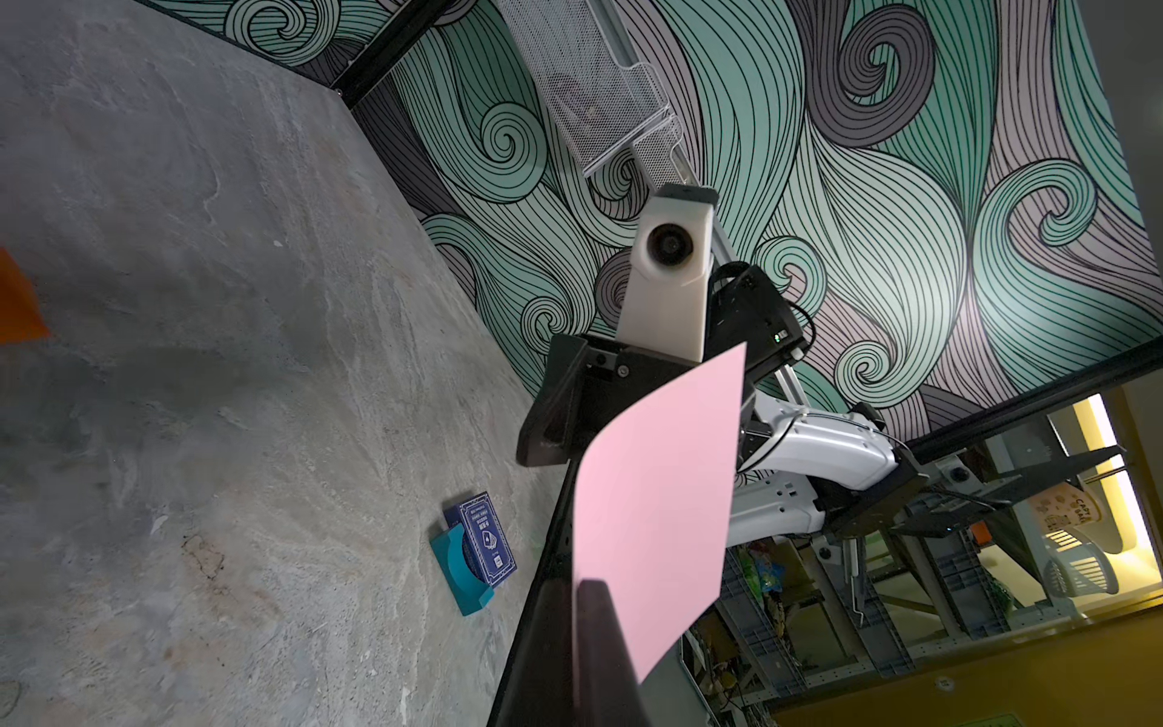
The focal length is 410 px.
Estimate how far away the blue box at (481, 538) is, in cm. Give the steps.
Physical size ≈ 8.9 cm
Edge pixels: (464, 501), (502, 580)
Size in the image = √((502 - 464)² + (580 - 501)²) = 88 px
Distance = focal length × physical size / size in the image = 410 × 8.9 / 88 = 41.5 cm
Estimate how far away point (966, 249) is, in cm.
64.6
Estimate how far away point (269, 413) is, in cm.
32.5
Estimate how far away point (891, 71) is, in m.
0.594
